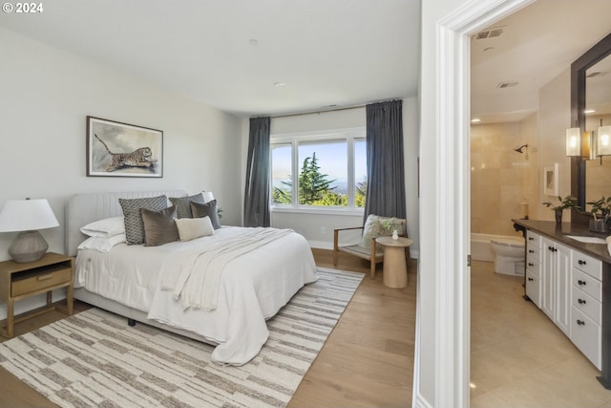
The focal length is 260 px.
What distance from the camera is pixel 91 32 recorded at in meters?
2.33

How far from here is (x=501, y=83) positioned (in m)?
3.27

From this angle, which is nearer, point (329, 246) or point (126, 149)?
point (126, 149)

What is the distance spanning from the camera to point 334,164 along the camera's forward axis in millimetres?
4793

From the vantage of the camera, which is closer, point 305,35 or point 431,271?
point 431,271

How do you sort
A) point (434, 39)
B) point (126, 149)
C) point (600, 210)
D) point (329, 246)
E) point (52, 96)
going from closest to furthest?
1. point (434, 39)
2. point (600, 210)
3. point (52, 96)
4. point (126, 149)
5. point (329, 246)

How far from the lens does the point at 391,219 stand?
3.85 metres

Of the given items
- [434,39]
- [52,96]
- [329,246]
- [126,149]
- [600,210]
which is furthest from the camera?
[329,246]

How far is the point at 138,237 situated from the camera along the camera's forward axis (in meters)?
2.54

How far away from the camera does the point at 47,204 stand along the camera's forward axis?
2242 mm

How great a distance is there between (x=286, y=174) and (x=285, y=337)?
349 cm

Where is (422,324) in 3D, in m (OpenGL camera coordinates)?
(0.62, -0.64, -1.37)

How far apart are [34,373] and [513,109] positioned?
5.60 metres

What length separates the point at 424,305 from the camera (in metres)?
1.35

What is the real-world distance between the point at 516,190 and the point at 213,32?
495 cm

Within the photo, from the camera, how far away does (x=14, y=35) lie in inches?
90.7

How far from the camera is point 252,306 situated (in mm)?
1884

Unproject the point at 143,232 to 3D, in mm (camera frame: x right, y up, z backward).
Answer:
(-1603, -284, -2562)

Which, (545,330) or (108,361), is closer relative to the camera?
(108,361)

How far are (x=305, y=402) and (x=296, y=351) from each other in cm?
45

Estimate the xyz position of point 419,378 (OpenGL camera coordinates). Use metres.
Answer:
(0.62, -0.95, -1.41)

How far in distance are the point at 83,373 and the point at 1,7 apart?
283 cm

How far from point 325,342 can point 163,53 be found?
318 cm
